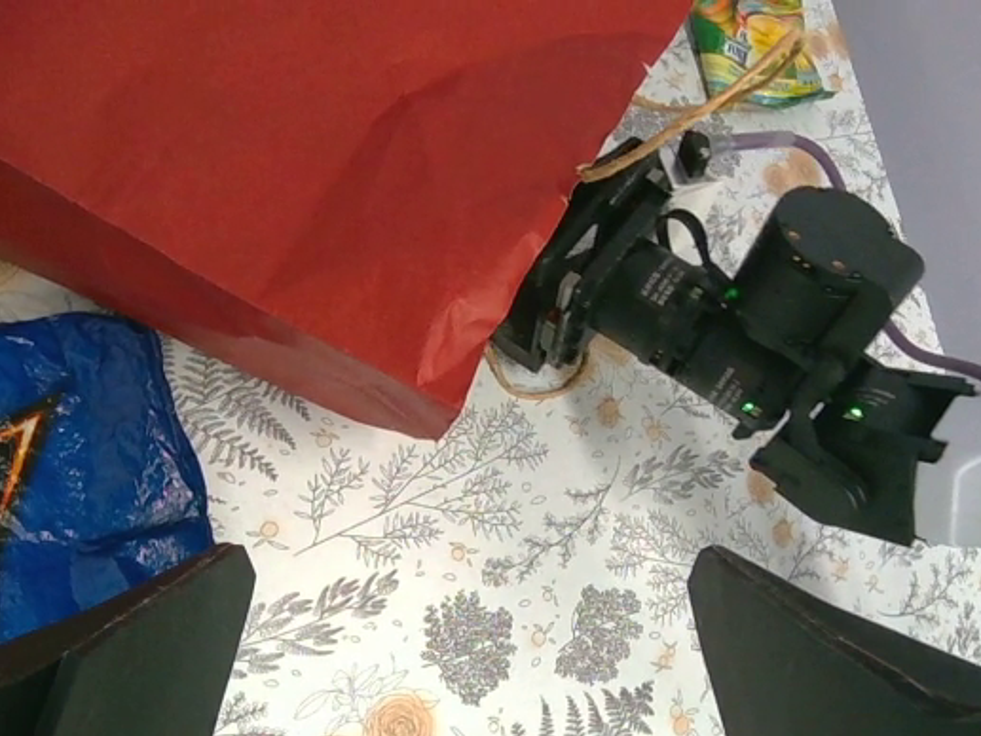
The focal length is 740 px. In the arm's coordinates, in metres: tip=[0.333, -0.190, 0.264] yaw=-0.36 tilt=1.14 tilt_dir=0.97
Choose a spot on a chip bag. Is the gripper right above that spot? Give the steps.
Chip bag: pixel (40, 482)
Going straight down, the gripper lands at: (238, 595)
Error right in the image ≈ -0.090 m
Error up in the image ≈ 0.045 m
Image right, in the arm's axes = (cos(yaw), sin(yaw)) = (cos(-0.36), sin(-0.36)) = (0.936, -0.352)
Image up, in the arm's axes = (-sin(yaw), cos(yaw)) = (0.352, 0.936)
Move = error right * image right + error up * image up = -0.090 * (0.936, -0.352) + 0.045 * (0.352, 0.936) = (-0.068, 0.074) m
New position = tip + move = (0.333, -0.190) + (-0.068, 0.074) = (0.265, -0.116) m
Distance to move = sqrt((-0.068)^2 + 0.074^2) = 0.100 m
Lined up (within 0.02 m)? 0.100 >= 0.02, so no
